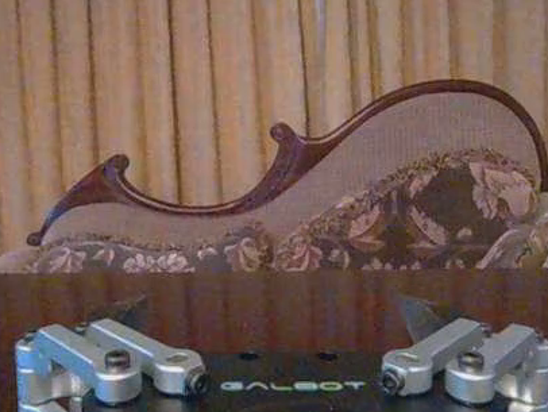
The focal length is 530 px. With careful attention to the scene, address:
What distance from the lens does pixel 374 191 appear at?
1450 mm

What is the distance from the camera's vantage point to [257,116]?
2.211m

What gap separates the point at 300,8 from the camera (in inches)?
83.62

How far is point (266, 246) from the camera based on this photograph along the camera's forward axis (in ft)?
5.110

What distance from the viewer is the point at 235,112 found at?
2.220m

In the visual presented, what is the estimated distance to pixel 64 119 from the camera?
2.291 meters

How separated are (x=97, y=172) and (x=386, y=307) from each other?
150.5 cm

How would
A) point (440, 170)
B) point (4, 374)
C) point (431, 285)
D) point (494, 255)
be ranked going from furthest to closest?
1. point (440, 170)
2. point (494, 255)
3. point (431, 285)
4. point (4, 374)

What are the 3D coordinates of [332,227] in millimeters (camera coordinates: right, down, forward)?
(159, 58, 1456)

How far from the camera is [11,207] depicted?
93.72 inches

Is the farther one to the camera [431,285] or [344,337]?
[431,285]

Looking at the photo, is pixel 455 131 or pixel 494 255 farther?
pixel 455 131

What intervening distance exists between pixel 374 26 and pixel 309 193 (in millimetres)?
883

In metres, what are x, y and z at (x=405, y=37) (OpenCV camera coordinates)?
(0.534, -0.687, 2.142)

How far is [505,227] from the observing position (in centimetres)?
135.6

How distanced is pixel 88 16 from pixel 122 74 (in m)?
0.294

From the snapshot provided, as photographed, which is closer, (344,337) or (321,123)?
(344,337)

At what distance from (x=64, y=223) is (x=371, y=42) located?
1.383 metres

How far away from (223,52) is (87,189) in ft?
2.745

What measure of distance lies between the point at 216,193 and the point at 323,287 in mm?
1814

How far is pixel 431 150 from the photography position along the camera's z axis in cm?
157.5

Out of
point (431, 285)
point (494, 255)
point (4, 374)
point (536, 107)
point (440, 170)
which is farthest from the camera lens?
point (536, 107)

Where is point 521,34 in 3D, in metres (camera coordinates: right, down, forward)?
(0.981, -0.682, 2.103)
